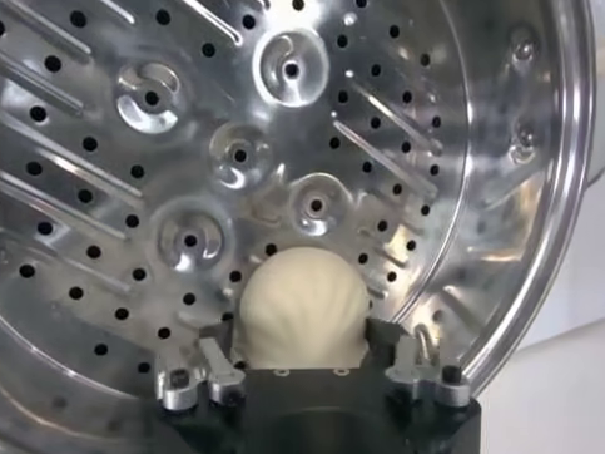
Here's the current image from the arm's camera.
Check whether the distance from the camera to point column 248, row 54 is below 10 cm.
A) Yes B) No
B) No

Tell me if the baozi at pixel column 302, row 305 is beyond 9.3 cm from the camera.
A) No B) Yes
B) Yes

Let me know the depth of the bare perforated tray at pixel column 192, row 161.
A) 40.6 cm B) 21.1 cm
B) 21.1 cm

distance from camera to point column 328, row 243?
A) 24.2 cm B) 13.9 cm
A) 24.2 cm

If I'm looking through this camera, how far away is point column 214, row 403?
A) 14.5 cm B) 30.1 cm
A) 14.5 cm

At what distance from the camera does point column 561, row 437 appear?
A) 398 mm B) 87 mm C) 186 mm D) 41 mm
A) 398 mm

